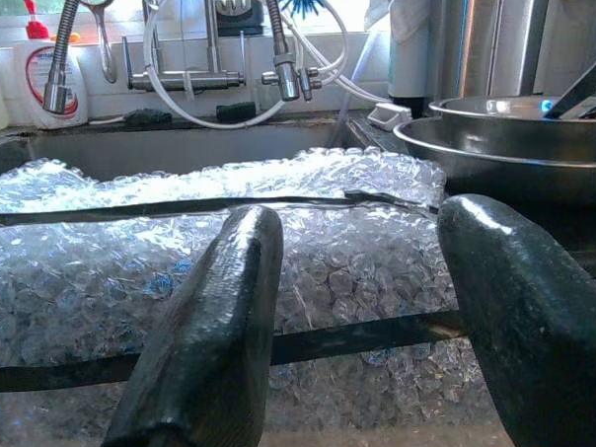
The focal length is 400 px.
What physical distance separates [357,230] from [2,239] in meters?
0.150

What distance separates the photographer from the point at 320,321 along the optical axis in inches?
6.38

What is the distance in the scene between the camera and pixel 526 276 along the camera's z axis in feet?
0.209

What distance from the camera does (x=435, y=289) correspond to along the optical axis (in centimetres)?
15.8

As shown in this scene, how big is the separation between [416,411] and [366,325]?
0.048 meters

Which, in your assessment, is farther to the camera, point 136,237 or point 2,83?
point 2,83

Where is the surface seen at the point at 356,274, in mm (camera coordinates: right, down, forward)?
(23, 20, 161)

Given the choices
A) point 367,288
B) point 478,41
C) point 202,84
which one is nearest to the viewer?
point 367,288

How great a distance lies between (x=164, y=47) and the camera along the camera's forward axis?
0.635 m

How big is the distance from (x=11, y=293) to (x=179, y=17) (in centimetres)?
60.1

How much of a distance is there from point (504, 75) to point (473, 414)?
1.235 ft

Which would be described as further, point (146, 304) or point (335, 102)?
point (335, 102)

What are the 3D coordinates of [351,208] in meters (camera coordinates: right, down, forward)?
(0.023, -0.006, 0.169)

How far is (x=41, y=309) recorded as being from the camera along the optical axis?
0.162 m

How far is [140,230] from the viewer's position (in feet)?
0.547

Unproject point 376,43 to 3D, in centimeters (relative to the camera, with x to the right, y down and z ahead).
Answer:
(12.3, -28.4, 61.9)

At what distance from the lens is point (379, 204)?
0.558ft

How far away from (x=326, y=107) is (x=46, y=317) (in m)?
0.578

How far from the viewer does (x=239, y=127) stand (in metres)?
0.619

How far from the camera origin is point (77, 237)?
16.7 centimetres

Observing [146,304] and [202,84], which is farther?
[202,84]

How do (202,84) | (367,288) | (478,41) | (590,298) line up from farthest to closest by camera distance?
(202,84) → (478,41) → (367,288) → (590,298)

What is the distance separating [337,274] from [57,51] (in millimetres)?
498
